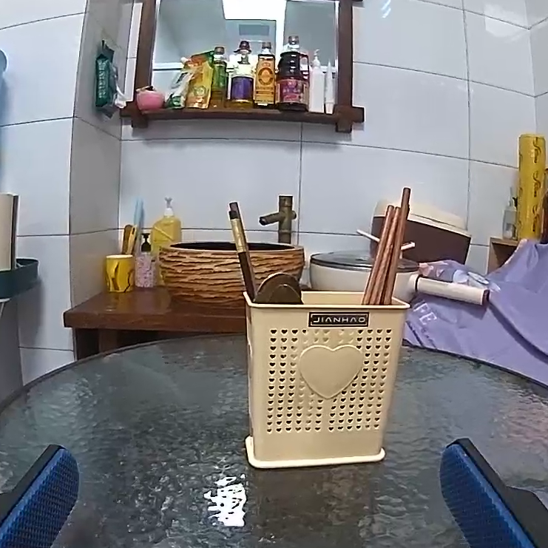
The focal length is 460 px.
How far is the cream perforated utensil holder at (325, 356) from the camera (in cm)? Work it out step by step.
Physical size ≈ 13.5 cm
Edge pixels: (248, 379), (395, 379)
Size in the image = 395 − 248 = 147 px
Depth = focal length × physical size / size in the image = 460 × 13.5 / 147 = 42.2 cm
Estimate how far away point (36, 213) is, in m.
1.041
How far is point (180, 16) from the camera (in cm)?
130.2
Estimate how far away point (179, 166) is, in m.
1.413
